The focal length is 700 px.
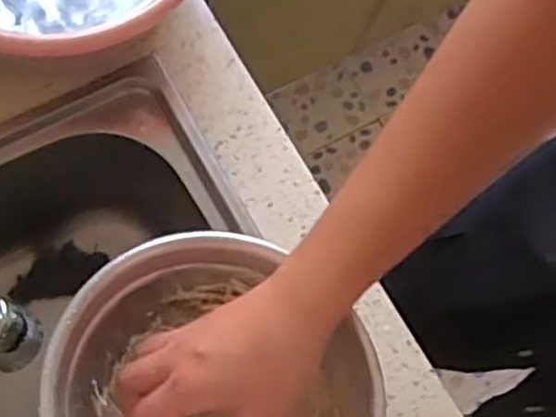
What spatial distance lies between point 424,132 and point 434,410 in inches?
11.28

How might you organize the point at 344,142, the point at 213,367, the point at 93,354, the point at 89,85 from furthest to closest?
1. the point at 344,142
2. the point at 89,85
3. the point at 93,354
4. the point at 213,367

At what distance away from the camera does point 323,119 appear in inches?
61.49

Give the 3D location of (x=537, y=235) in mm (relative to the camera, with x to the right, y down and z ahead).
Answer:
(207, 26, 628)

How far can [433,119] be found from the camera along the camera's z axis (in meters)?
0.427

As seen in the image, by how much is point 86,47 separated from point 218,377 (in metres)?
0.302

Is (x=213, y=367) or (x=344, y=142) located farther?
(x=344, y=142)

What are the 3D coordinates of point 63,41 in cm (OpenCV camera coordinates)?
(-16.9, -13.2, 55.2)

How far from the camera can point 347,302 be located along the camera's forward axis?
1.377ft

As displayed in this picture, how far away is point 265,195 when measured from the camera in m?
0.660

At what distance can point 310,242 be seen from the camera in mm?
424

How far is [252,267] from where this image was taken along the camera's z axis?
1.642 ft

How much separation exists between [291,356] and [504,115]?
0.583ft

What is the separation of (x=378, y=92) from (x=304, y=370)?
120.2 centimetres

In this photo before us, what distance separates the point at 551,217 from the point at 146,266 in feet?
1.105

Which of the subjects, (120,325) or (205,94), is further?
(205,94)

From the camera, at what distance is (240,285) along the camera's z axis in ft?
1.648

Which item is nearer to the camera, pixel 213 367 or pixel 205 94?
pixel 213 367

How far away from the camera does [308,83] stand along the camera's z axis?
156.9 centimetres

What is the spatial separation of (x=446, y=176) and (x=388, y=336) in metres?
0.242

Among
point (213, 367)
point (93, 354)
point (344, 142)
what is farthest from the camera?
point (344, 142)

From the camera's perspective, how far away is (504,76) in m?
0.428

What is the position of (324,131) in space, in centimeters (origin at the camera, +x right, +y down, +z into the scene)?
(8.7, -15.5, 154.6)
